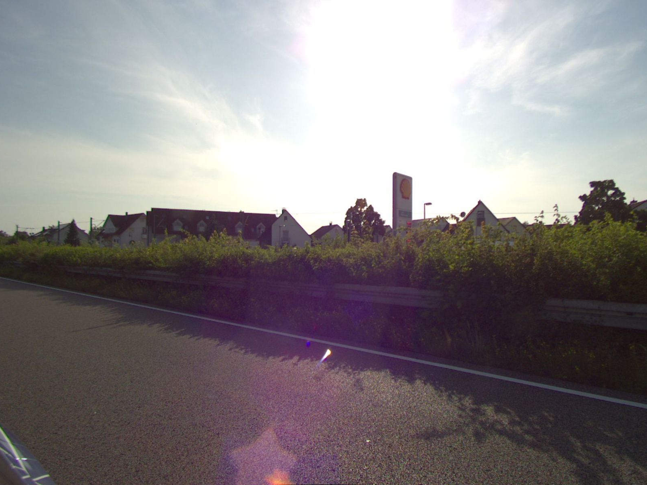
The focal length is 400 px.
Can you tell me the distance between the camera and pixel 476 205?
5612 cm

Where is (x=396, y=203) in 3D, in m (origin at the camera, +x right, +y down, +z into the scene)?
(4.90, -2.49, 26.74)

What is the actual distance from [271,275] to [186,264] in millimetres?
3416

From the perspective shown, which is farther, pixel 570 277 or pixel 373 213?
pixel 373 213

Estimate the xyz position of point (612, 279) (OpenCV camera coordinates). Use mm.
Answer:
(3467, 427, 4804)

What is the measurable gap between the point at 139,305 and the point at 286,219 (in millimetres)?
65494

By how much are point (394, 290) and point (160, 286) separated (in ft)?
26.4

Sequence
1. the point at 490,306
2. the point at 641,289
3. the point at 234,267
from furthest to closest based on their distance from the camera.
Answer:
1. the point at 234,267
2. the point at 490,306
3. the point at 641,289

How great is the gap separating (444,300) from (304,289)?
2.92 m

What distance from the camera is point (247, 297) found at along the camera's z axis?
900 cm

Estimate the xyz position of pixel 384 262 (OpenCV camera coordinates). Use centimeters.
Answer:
(115, 36, 754)

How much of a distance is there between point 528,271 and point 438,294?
4.24 feet

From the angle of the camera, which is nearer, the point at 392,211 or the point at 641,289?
the point at 641,289

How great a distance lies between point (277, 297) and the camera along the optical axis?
27.5 ft

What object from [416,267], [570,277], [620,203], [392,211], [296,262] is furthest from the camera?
[620,203]

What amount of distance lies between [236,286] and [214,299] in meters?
0.59

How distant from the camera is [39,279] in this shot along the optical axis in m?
18.2

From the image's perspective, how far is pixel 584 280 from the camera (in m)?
4.98

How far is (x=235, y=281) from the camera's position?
968 cm

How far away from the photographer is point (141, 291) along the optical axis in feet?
39.7

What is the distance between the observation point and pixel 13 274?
22543mm

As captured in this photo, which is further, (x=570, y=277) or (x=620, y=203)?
(x=620, y=203)

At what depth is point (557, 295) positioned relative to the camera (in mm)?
4950
